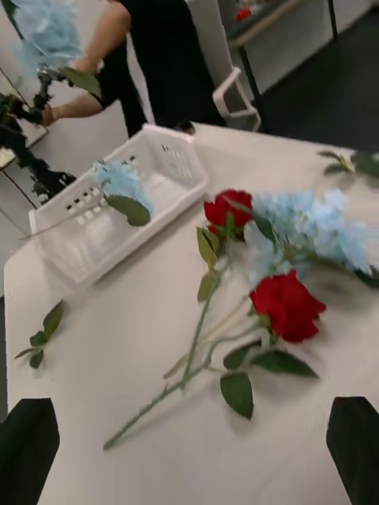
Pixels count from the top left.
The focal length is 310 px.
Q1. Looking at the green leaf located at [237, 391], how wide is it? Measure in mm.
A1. 29 millimetres

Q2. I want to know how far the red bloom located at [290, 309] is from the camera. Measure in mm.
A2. 320 millimetres

